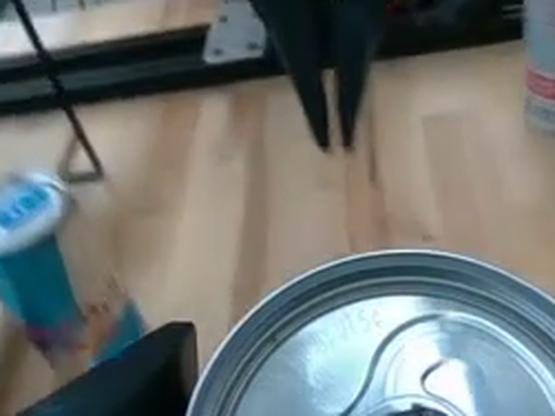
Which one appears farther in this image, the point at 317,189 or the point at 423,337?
the point at 317,189

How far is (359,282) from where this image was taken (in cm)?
9.4

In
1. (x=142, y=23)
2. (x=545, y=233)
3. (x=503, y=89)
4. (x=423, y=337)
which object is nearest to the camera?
(x=423, y=337)

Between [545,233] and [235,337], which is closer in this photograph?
[235,337]

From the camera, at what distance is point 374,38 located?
0.203 meters

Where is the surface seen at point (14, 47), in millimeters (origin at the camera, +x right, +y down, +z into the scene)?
(-250, -153, 715)

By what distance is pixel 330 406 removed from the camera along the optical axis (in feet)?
0.282

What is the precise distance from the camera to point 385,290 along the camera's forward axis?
0.093 m

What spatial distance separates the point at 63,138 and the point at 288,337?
46.1 cm

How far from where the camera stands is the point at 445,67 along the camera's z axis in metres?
0.564

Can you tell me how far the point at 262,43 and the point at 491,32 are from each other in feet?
0.618

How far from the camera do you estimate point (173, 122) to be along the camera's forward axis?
23.06 inches

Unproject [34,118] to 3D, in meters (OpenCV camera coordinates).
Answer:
(-0.204, -0.075, 0.630)

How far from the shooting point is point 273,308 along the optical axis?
0.092 meters

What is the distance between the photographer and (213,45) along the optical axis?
615 millimetres

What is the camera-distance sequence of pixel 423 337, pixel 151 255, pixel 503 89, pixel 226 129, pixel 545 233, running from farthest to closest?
pixel 226 129 → pixel 503 89 → pixel 151 255 → pixel 545 233 → pixel 423 337

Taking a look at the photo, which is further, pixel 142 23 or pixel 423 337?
pixel 142 23

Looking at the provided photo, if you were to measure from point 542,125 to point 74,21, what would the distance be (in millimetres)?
475

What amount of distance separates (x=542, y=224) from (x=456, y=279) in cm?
35.9

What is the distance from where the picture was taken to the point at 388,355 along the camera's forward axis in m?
0.088

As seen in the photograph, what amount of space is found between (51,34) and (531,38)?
473 millimetres

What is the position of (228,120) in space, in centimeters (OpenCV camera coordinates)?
(-3.7, -6.8, 57.3)

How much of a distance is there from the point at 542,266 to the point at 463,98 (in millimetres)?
173
